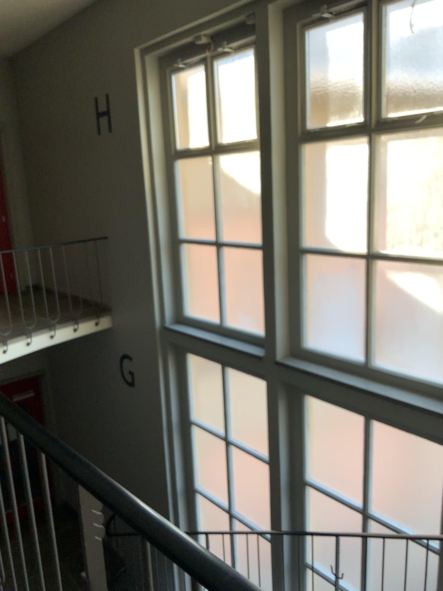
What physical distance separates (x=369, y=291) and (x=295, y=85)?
5.31 feet

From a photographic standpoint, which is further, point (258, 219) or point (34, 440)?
point (258, 219)

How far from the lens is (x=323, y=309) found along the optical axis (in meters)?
4.14

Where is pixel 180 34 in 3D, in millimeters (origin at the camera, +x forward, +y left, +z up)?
(4312, 368, 2248)

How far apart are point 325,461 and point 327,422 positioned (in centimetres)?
34

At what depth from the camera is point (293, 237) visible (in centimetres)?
397

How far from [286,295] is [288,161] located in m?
1.06

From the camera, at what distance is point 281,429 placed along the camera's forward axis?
4.38 m

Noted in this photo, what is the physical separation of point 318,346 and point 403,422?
3.31 ft

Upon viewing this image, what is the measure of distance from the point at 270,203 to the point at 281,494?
256cm

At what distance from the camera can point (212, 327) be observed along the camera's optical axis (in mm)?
4859

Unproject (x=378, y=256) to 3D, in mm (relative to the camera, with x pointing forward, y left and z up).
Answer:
(3441, -1080, 260)

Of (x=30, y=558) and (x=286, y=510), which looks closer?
(x=30, y=558)

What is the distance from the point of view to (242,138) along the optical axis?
4.35 m

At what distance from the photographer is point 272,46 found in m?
3.65

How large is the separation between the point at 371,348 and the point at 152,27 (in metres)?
3.41

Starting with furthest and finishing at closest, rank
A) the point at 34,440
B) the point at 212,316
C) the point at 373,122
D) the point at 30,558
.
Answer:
the point at 212,316
the point at 373,122
the point at 30,558
the point at 34,440

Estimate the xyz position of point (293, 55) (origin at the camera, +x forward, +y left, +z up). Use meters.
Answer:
(3.65, -0.52, 1.75)

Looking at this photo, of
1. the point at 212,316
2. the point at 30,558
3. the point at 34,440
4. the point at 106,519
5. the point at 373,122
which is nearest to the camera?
the point at 106,519

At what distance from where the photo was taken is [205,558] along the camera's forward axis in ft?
2.48

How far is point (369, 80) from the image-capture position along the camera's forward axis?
3.26 meters

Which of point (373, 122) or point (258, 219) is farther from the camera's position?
point (258, 219)

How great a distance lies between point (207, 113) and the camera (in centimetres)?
452
